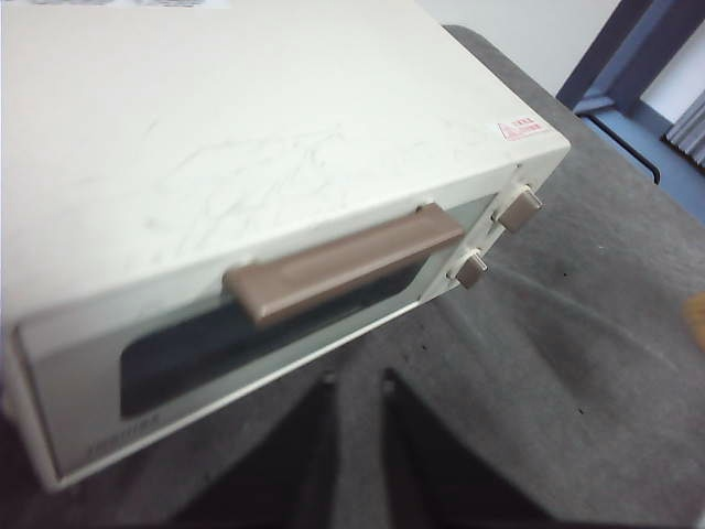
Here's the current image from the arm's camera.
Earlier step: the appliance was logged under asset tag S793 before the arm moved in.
(1) What is the distance between the camera and the beige-brown handle at (343, 259) in centimeters? Round it.
Solution: 23 cm
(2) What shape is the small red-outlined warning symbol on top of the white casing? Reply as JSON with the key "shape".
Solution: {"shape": "triangle"}
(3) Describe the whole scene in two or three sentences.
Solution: A white toaster oven with a brown front handle and two knobs sits on a dark gray surface, seen from above at an angle. Blurry dark gripper tips show at the bottom edge. A pale wall and a bluish area with a dark frame are visible in the upper right.
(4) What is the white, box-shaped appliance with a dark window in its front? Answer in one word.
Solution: Oven
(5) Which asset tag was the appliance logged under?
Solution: Asset tag S793
(6) Is the gap between the camera and the point at (284, 412) smaller than 30 cm?
Solution: no
